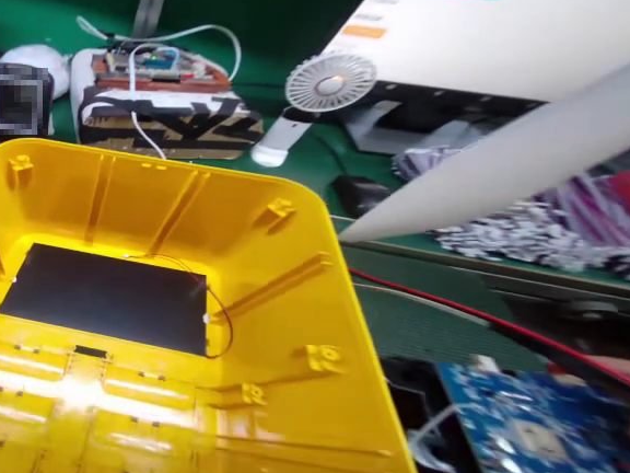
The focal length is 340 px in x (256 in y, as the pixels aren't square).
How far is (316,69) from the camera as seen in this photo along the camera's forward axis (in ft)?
1.51

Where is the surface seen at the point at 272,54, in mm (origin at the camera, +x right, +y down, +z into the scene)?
(-94, -819, 1276)

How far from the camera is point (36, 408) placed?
0.716 feet

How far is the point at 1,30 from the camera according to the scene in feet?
1.44

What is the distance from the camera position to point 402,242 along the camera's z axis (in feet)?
1.89

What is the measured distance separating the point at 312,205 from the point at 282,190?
0.02m

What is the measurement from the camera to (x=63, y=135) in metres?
0.50

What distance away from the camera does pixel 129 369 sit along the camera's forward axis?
0.910 feet

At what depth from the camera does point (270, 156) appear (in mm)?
576

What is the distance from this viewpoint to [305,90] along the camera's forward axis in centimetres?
48.8

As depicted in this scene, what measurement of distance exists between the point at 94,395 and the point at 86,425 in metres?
0.03

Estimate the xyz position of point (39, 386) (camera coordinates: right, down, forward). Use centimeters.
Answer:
(-18.8, 16.6, 22.7)

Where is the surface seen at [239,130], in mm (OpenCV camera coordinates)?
(-78, -185, 486)

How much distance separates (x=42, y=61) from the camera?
0.39m
